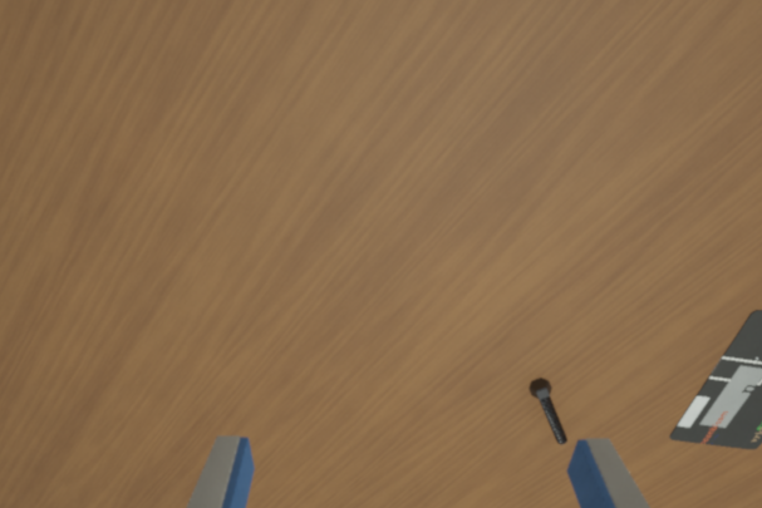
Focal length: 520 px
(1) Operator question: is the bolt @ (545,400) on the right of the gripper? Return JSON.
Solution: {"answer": true}
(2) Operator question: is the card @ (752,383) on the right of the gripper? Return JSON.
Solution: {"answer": true}
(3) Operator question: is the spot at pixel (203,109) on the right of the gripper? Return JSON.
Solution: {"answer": false}
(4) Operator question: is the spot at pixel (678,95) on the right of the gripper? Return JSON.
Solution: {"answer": true}
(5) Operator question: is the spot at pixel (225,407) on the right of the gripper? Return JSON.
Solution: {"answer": false}
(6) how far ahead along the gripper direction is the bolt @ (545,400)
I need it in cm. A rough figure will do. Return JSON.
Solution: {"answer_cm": 11}
